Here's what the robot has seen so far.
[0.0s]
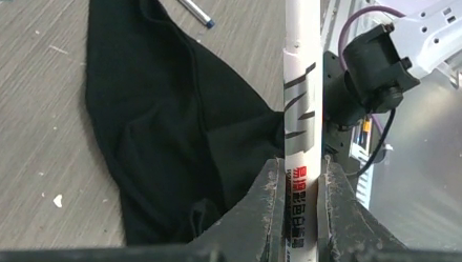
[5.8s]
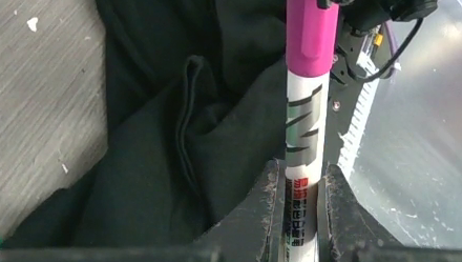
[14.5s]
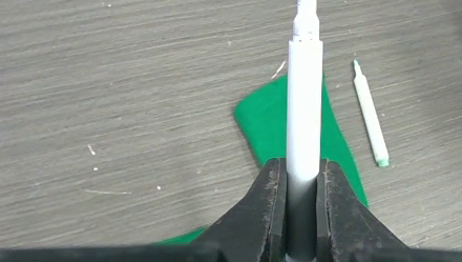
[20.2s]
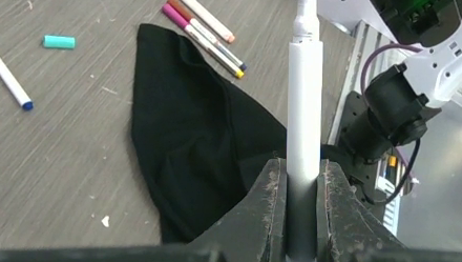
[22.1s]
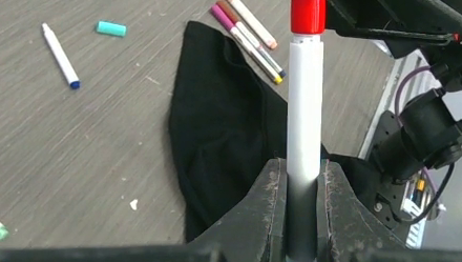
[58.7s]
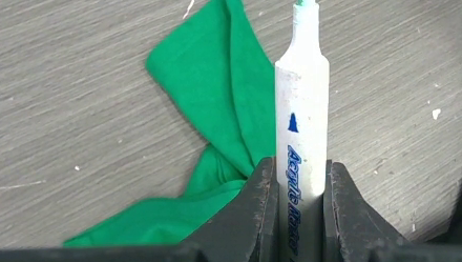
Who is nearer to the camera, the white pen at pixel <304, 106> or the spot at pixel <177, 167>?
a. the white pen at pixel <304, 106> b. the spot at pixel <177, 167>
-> a
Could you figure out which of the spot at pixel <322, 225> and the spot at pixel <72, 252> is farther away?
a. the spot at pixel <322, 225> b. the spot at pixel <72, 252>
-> a
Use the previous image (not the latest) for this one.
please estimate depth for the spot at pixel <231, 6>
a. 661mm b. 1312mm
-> a
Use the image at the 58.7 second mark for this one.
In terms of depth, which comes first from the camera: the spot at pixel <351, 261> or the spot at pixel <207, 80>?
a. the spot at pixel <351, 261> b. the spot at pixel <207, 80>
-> a
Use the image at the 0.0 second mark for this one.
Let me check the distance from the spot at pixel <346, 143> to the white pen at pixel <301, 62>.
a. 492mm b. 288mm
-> a
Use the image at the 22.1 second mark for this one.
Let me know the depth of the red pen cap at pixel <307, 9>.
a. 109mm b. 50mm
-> a
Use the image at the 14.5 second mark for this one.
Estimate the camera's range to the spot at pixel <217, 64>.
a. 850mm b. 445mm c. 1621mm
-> b
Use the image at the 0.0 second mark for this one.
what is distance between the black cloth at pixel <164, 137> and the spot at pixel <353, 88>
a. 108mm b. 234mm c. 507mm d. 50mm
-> b
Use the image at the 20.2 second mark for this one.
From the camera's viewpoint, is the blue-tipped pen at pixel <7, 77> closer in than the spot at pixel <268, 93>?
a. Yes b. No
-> a
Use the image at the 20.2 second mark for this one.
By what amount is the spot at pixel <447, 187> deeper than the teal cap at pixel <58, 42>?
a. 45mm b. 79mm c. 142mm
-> c
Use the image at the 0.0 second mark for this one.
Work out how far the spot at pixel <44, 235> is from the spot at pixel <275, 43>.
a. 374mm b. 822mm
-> a
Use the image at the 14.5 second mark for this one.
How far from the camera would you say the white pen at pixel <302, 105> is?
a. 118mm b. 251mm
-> a
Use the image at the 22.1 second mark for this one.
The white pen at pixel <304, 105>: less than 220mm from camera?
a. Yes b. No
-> a
